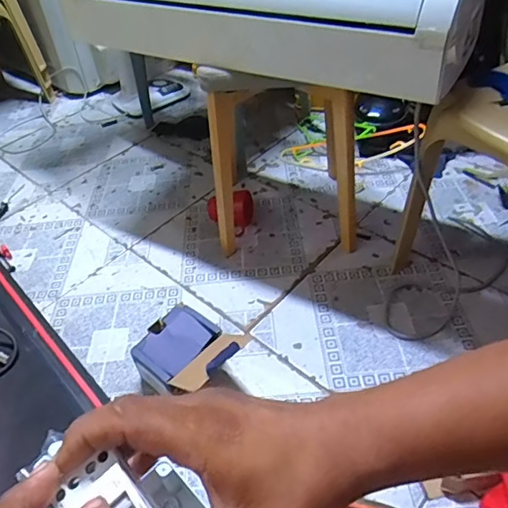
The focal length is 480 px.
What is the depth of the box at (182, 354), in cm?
85.2
